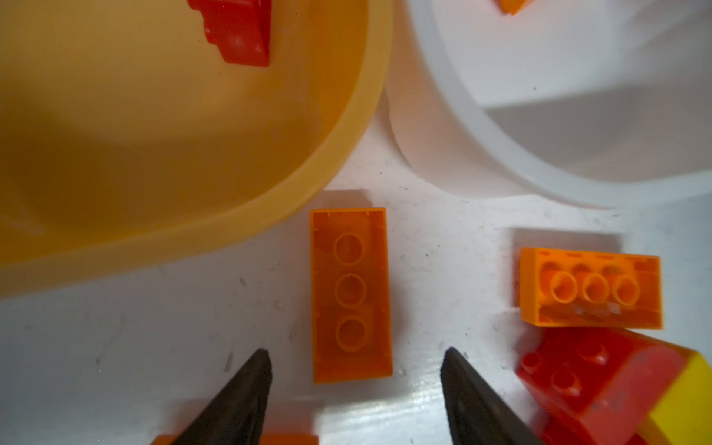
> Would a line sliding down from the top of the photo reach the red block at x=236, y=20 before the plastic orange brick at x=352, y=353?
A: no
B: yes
B
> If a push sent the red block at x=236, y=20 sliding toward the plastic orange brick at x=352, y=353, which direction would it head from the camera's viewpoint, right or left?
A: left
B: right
B
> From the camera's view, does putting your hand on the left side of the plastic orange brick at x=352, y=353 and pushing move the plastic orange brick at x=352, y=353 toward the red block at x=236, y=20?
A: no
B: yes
A
